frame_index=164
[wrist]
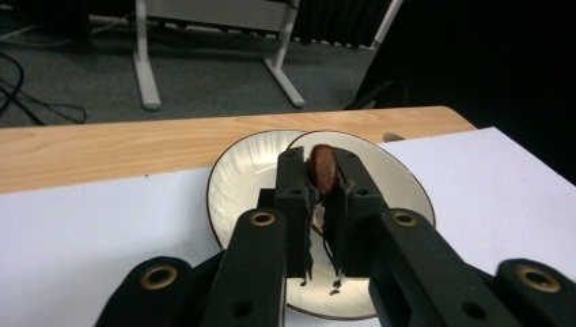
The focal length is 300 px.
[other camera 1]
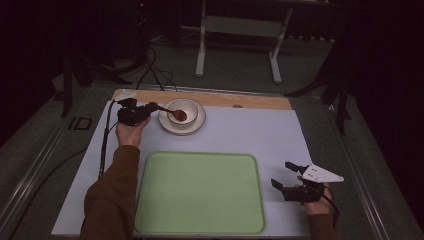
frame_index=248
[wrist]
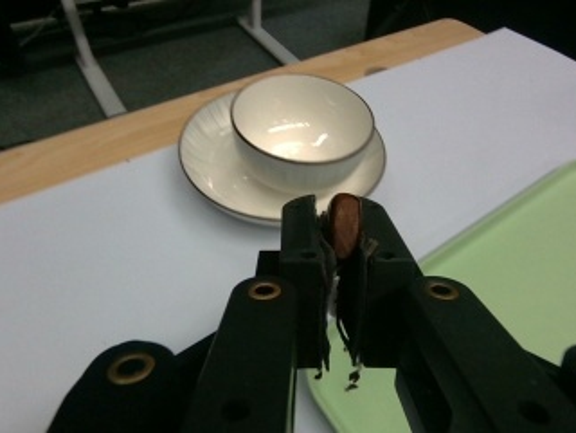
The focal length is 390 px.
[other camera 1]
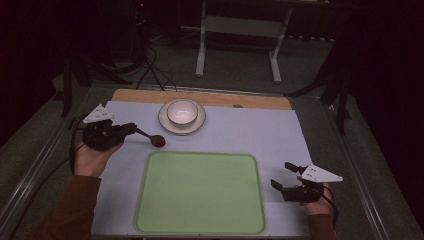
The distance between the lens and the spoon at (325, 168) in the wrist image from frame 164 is 92 millimetres.
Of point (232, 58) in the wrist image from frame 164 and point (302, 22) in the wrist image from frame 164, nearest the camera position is point (232, 58) in the wrist image from frame 164.
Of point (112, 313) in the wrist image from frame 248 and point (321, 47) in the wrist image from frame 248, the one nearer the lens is point (112, 313) in the wrist image from frame 248.
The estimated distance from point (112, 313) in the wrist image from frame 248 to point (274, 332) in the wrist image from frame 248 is 243 millimetres.
